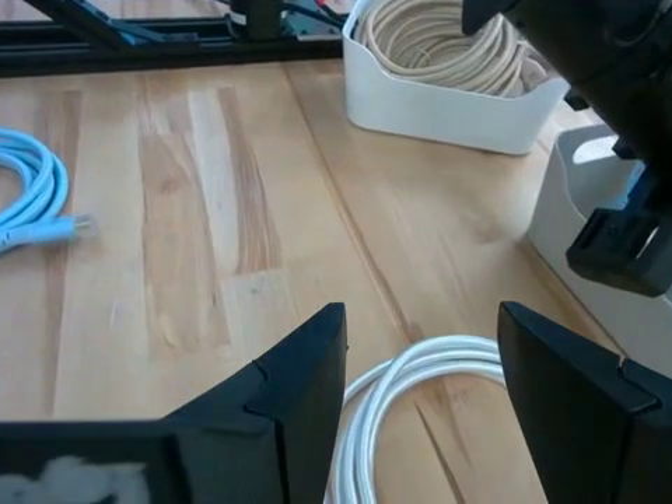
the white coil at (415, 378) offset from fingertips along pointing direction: 11 cm
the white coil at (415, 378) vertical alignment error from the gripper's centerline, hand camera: 10 cm down
